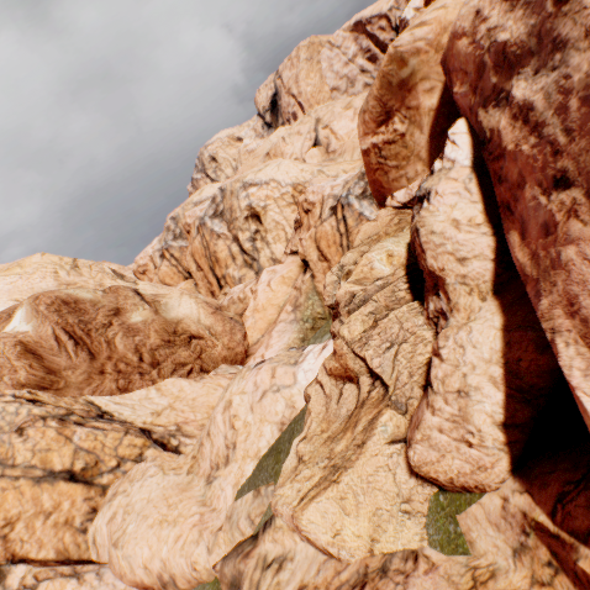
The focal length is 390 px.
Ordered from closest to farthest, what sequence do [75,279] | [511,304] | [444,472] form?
1. [511,304]
2. [444,472]
3. [75,279]

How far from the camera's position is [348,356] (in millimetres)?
7802

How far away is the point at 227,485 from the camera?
11.7 meters

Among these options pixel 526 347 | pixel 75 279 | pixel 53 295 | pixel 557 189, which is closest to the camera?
pixel 557 189

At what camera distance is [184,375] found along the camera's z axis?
985 inches

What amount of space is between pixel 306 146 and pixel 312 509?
194 feet

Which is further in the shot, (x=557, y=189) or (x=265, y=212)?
(x=265, y=212)

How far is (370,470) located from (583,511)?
313 cm

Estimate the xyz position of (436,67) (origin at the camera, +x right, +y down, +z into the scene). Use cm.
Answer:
(263, -420, 742)

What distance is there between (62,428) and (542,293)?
18.3 metres

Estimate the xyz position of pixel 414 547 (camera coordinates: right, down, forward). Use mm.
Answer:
(1766, 3738, 5659)

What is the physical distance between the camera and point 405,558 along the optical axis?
5.59 metres

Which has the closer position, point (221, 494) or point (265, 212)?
point (221, 494)

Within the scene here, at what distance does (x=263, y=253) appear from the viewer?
45.9 meters

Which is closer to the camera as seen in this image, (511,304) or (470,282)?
(511,304)

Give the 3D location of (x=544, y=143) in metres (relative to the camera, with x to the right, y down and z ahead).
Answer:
(2.62, -1.57, 4.13)

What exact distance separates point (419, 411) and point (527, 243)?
9.43 feet

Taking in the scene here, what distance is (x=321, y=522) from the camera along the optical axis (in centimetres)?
683

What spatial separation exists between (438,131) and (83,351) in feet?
66.8

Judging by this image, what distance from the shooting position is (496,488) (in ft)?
16.2

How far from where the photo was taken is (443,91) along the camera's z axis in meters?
7.53

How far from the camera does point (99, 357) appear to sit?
851 inches

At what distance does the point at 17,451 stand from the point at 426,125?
57.2 ft
